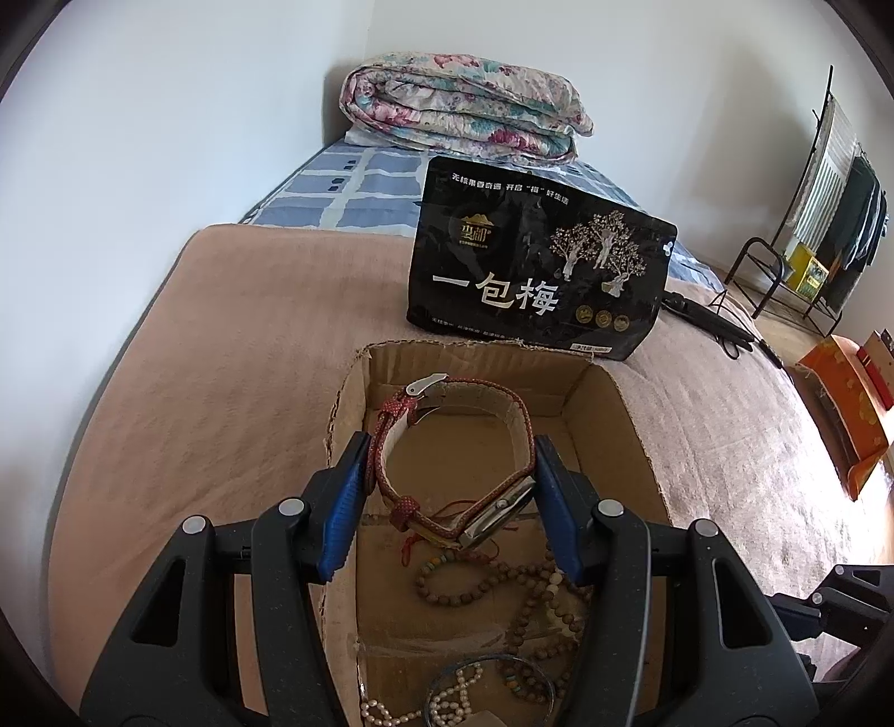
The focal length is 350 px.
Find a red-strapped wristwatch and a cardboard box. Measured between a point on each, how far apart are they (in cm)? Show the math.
Red-strapped wristwatch: at (476, 523), depth ≈ 9.2 cm
Cardboard box: at (386, 642), depth ≈ 13.4 cm
Gap across the image ≈ 11.2 cm
Depth gap = 13.4 - 9.2 = 4.2 cm
Total distance = √(gap across the image² + depth gap²) = √(11.2² + 4.2²) = 12.0 cm
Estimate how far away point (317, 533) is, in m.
0.071
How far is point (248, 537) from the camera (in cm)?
6.9
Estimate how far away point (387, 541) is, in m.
0.176
